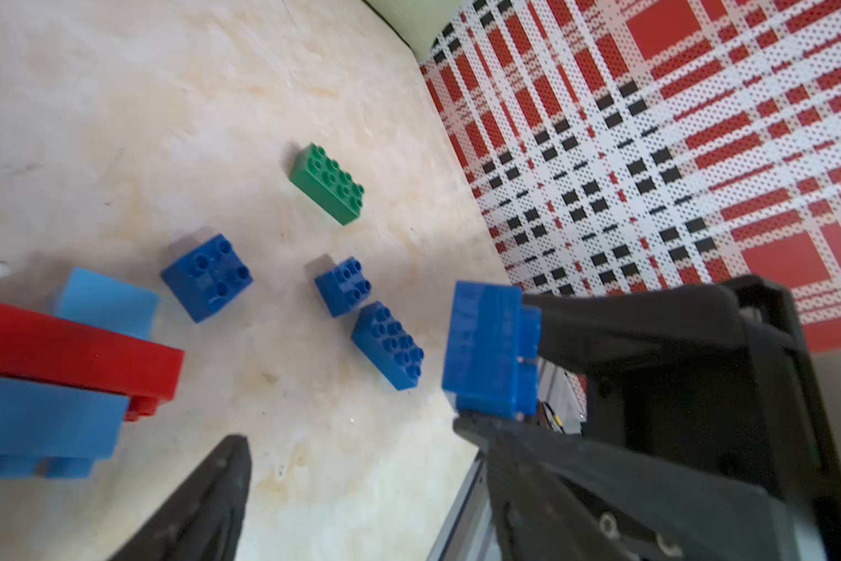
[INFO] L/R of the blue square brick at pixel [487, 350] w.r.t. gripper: Right.
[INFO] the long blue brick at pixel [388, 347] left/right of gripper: Right.
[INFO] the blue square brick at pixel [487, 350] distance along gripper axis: 1.8 cm.
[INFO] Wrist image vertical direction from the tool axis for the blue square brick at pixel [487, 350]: Up.
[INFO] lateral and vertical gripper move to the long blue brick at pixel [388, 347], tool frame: Right by 1.6 cm / down by 10.6 cm.
